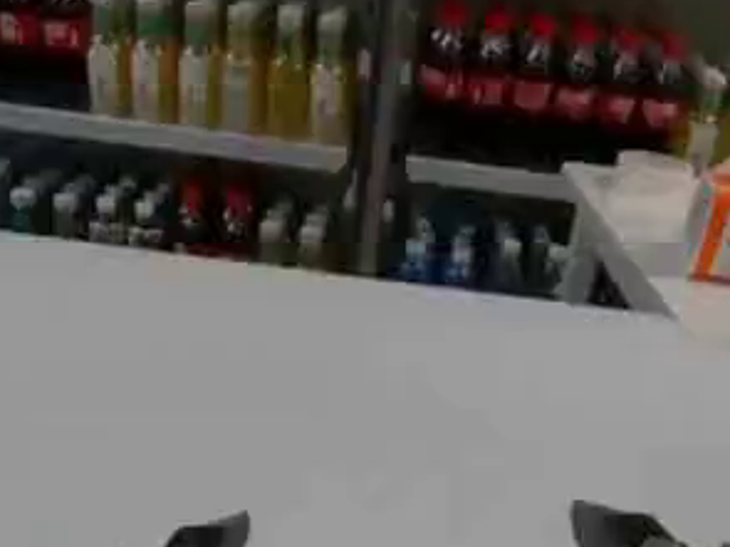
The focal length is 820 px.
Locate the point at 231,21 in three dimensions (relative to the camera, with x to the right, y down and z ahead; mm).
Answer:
(-211, -398, 1362)

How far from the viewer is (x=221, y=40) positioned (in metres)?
1.385

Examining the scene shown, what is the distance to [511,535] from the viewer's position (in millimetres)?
374

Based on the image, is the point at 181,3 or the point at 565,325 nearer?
the point at 565,325

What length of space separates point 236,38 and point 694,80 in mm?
746

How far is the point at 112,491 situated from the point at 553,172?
3.618 feet

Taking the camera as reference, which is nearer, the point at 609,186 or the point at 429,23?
the point at 609,186

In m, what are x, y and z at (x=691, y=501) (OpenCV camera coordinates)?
(0.174, 0.120, 0.418)

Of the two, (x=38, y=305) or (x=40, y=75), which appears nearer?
(x=38, y=305)

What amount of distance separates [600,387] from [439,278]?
911 mm

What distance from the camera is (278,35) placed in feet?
4.496

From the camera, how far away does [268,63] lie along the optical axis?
1.385 meters

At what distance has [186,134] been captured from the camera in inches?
53.77

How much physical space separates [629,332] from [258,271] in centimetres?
29.0

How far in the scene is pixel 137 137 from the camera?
1370mm

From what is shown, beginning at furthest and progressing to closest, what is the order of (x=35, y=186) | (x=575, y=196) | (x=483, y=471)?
(x=35, y=186) → (x=575, y=196) → (x=483, y=471)

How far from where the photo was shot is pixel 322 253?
144.7 centimetres

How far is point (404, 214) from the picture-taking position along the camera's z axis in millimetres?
1384

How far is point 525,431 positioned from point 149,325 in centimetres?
24.9

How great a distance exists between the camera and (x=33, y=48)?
1.380 meters

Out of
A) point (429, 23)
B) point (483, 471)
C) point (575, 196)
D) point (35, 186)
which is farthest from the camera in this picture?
point (35, 186)

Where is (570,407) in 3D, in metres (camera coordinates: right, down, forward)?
(0.128, 0.083, 0.498)

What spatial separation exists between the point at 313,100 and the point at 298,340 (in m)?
0.893
